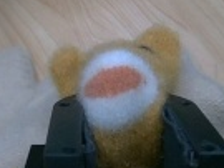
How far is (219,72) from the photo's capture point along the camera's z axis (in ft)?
0.991

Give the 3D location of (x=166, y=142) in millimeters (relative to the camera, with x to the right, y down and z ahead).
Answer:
(12, 13, 80)

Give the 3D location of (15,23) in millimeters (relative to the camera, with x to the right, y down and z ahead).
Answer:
(-85, -52, 314)

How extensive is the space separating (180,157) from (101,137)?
0.017 metres

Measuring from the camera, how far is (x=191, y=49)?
12.40 inches

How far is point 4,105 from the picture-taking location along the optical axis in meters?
0.236

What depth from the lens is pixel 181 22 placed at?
1.095 ft

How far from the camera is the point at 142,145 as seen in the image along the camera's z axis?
8.1 centimetres

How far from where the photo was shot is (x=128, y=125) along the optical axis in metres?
0.078

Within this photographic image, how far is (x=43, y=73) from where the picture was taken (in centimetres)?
28.3

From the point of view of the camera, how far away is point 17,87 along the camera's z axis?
0.249 m

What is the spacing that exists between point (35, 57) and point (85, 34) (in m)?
0.049

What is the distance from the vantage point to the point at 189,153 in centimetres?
7.0

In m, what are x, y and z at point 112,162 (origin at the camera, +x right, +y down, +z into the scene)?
(0.000, 0.018, 0.081)
